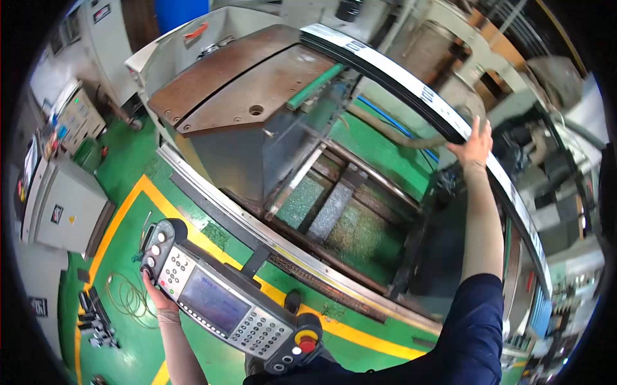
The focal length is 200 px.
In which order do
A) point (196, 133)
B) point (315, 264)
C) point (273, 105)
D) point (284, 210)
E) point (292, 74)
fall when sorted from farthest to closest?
1. point (284, 210)
2. point (315, 264)
3. point (292, 74)
4. point (273, 105)
5. point (196, 133)

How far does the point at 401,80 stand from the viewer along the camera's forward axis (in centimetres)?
42.8

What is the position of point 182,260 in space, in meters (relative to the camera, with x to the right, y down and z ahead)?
(-0.336, 0.172, 0.407)

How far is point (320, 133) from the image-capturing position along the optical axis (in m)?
1.11

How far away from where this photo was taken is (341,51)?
43.8cm

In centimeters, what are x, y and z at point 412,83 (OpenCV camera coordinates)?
(27.4, -31.0, 43.8)

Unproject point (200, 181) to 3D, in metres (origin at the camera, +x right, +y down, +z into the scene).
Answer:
(-0.600, -0.068, 0.928)

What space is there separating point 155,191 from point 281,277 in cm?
129.1

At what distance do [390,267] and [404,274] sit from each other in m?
0.48

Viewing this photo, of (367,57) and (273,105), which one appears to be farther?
(367,57)

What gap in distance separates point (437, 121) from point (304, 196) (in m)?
1.25

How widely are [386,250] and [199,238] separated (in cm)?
150.4

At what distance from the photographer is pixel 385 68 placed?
0.43m

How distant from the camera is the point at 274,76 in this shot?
396mm

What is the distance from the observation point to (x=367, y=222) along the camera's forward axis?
64.73 inches

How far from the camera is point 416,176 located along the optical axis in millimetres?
1891

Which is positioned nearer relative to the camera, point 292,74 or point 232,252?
point 292,74

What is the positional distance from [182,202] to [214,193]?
68.4 centimetres

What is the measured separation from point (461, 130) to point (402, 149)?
1804 mm

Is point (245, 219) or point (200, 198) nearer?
point (245, 219)

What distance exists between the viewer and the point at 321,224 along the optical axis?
1357 mm

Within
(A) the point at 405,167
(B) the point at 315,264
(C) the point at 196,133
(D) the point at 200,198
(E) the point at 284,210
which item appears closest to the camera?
(C) the point at 196,133

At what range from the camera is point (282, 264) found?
1.14 metres
